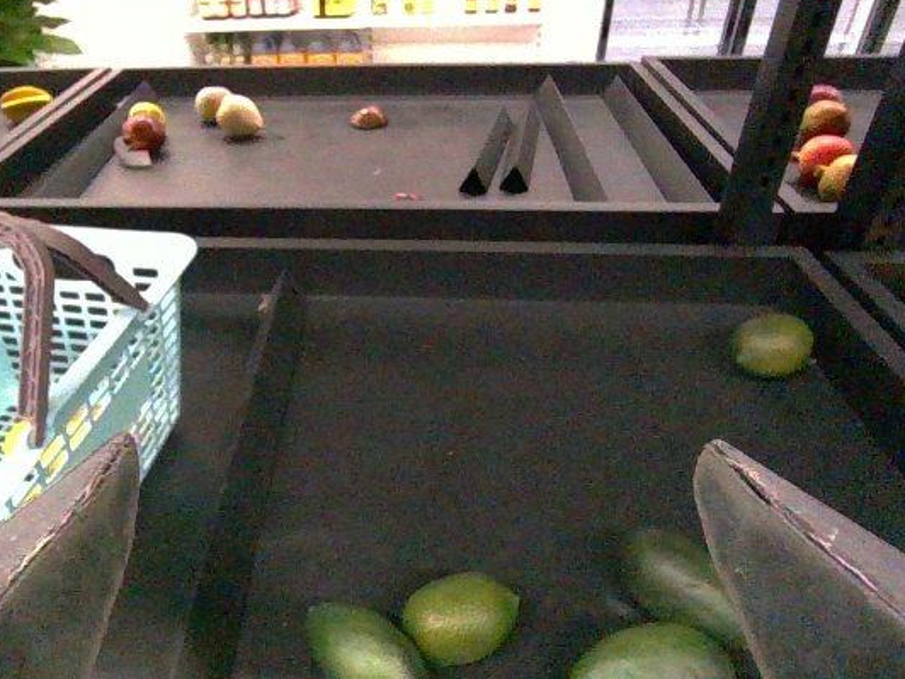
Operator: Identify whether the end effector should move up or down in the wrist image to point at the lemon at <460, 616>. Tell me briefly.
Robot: Down, in its own frame.
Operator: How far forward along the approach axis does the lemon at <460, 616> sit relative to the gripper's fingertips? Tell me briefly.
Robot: I'd say 21.7 centimetres.
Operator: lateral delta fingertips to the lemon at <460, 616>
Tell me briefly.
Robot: Close to 5.9 centimetres to the right.
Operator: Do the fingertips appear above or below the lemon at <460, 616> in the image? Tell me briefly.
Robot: In the image, the fingertips are above the lemon at <460, 616>.
